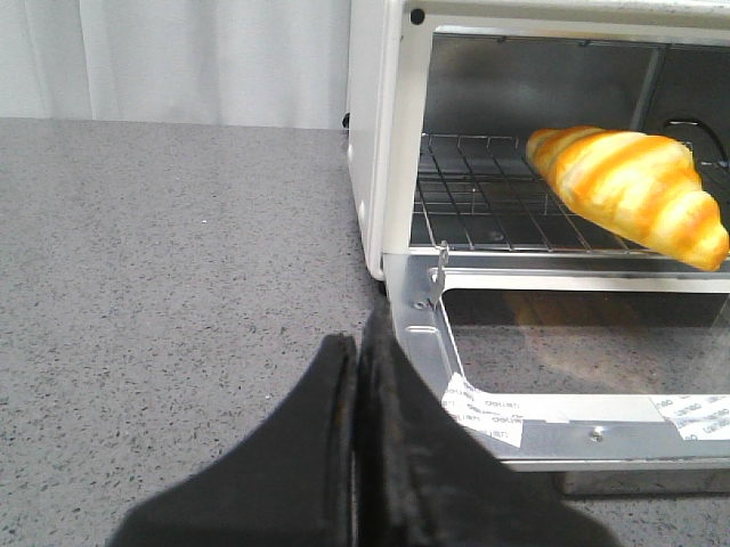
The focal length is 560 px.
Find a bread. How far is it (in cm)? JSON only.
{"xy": [630, 181], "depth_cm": 32.5}
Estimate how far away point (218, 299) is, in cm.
38.6
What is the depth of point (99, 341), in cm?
34.1
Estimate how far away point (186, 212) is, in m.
0.498
